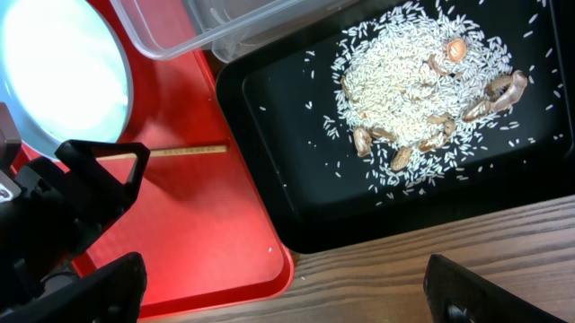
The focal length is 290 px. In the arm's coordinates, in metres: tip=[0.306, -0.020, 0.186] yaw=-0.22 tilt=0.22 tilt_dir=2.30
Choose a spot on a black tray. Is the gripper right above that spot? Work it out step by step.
Black tray: pixel (326, 215)
Going straight down, the gripper lands at: (322, 139)
Gap right in the picture ≈ 0.008 m
Gap up in the picture ≈ -0.081 m
Picture right, in the arm's axes = (cos(yaw), sin(yaw)) = (cos(-0.22), sin(-0.22)) = (0.976, -0.218)
Picture up, in the arm's axes = (-sin(yaw), cos(yaw)) = (0.218, 0.976)
Move = gap right * picture right + gap up * picture up = 0.008 * (0.976, -0.218) + (-0.081) * (0.218, 0.976) = (-0.010, -0.081) m
Goal = tip + move = (0.306, -0.020) + (-0.010, -0.081) = (0.296, -0.101) m
Distance to move = sqrt((-0.010)^2 + (-0.081)^2) = 0.082 m
Lined up (within 0.02 m)? 0.082 >= 0.02, so no
